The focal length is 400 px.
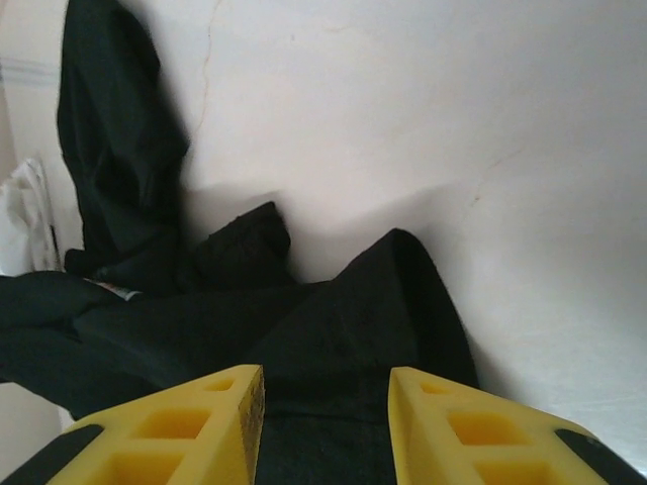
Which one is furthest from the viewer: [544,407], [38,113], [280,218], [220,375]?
[38,113]

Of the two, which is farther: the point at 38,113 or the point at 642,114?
the point at 38,113

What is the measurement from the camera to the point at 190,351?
0.177 meters

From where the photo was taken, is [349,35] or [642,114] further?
[349,35]

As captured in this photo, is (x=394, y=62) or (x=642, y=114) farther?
(x=394, y=62)

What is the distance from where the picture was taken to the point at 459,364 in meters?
0.127

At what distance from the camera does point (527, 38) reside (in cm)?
10.6

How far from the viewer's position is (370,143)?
0.483 ft

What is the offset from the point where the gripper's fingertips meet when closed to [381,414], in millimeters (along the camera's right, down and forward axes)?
(19, 25, 41)

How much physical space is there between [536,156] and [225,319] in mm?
137

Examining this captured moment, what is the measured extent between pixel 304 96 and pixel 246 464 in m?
0.139

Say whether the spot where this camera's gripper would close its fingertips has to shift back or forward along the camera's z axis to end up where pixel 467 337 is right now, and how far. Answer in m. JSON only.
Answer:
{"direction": "forward", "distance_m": 0.036}

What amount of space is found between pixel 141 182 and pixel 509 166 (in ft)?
0.664

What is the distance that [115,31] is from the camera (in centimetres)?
24.7

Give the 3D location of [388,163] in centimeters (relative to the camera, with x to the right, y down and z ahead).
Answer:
(2.4, -2.8, 14.2)

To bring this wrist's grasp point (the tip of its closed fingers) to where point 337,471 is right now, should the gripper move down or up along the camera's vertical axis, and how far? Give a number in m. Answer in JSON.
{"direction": "down", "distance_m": 0.050}

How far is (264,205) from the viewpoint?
0.192 metres

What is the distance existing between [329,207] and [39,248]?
50.8 centimetres

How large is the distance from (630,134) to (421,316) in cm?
7.5

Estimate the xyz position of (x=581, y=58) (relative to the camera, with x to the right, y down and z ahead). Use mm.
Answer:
(65, -46, 98)

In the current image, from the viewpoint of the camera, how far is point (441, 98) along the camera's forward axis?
0.411ft

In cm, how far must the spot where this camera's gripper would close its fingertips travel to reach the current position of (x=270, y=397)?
6.0

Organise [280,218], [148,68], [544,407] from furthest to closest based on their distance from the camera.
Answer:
[148,68] → [280,218] → [544,407]

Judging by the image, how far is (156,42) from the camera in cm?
25.6

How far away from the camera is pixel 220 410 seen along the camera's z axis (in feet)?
0.226

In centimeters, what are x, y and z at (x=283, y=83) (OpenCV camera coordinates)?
(-1.7, -7.1, 17.6)

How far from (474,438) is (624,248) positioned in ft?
0.207
